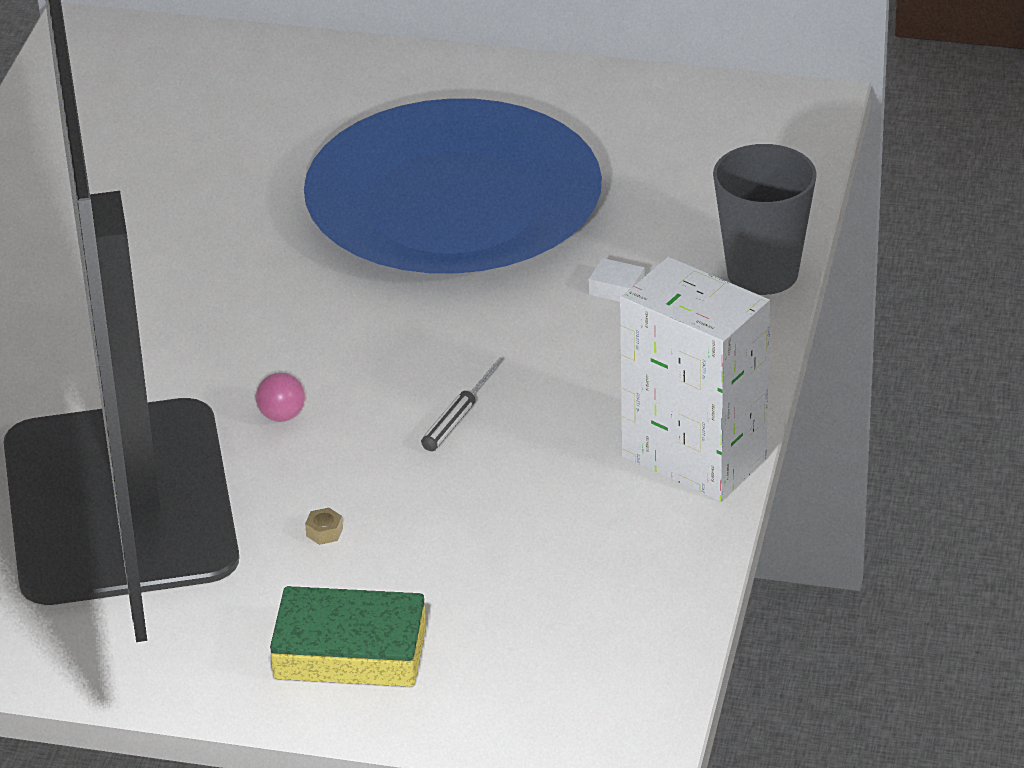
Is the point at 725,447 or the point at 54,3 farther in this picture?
the point at 725,447

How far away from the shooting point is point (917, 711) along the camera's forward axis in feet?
11.379

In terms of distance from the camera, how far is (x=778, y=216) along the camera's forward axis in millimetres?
2911

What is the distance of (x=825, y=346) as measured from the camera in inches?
134.51

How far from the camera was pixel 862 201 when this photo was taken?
3.299 metres

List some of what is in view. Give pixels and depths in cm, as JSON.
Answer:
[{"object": "nut", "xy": [327, 521], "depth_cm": 276.0}, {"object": "block", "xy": [614, 279], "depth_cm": 297.0}]

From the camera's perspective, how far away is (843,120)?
316.9 centimetres

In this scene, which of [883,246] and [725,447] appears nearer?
[725,447]

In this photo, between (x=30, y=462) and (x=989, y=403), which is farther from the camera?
(x=989, y=403)

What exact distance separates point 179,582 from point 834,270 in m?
0.896

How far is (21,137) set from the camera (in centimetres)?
318.6

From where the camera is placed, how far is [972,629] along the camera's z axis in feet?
11.668

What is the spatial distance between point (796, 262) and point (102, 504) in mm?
623

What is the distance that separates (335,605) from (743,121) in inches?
29.35

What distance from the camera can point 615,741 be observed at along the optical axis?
257.0cm

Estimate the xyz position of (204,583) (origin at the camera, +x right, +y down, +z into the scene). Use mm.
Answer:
(-236, 153, 2715)

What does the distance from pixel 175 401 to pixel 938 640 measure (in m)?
1.001

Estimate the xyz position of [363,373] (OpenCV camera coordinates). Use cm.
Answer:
(-12.2, -0.9, 290.9)
